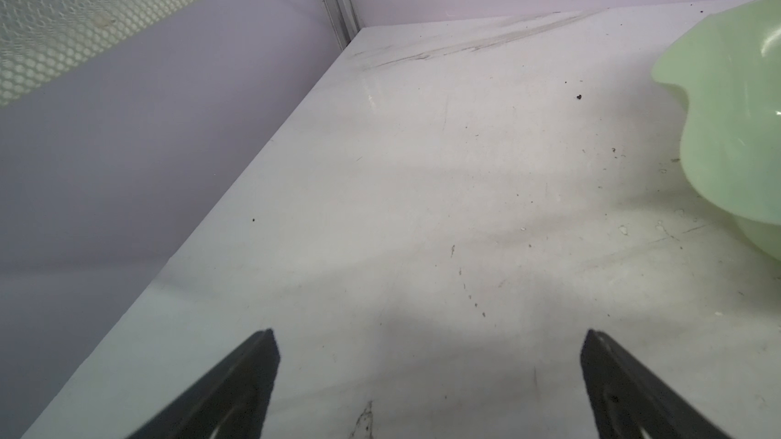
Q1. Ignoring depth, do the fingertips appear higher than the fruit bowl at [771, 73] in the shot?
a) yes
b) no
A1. b

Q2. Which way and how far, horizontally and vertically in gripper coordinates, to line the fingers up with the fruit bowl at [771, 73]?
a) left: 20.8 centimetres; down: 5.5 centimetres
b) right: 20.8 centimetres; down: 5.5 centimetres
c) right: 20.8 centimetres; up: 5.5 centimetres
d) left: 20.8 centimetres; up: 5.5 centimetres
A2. c

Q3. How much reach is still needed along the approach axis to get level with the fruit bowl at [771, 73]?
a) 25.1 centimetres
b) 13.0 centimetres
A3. b

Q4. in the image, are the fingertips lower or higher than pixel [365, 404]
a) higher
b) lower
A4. a

